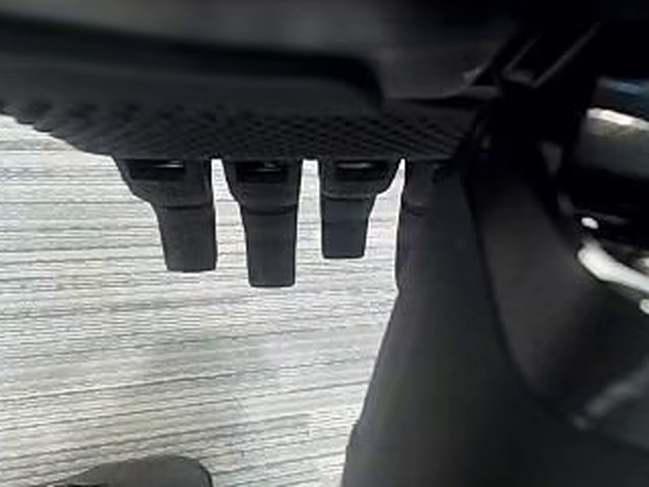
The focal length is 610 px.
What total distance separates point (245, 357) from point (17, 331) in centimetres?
20.0

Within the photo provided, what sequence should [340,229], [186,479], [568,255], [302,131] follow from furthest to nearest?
1. [186,479]
2. [340,229]
3. [302,131]
4. [568,255]

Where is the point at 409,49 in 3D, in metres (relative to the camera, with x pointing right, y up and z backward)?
(0.008, 0.019, -0.059)

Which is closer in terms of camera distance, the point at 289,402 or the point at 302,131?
the point at 302,131

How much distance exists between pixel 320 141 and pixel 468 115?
0.021 m

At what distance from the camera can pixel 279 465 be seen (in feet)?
1.891

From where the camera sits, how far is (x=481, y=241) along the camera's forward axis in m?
0.058

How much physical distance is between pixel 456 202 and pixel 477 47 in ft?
0.050

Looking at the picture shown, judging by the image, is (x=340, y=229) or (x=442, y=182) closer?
(x=442, y=182)

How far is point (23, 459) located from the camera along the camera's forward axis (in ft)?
1.741

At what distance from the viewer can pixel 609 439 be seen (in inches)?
2.00

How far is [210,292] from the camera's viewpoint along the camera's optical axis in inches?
23.51

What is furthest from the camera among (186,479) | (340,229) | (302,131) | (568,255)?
(186,479)

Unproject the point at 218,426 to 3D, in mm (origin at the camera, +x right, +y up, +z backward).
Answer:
(-96, -166, -570)

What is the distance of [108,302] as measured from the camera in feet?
1.880

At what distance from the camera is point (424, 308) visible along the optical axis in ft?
0.210

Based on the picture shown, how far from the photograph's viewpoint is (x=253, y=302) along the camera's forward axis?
1.986ft

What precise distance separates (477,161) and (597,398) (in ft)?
0.083

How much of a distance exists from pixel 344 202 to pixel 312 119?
2.72 inches

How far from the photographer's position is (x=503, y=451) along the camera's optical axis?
56mm

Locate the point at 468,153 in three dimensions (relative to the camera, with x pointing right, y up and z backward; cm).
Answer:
(1.5, 1.0, -6.5)

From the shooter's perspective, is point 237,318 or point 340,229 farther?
point 237,318
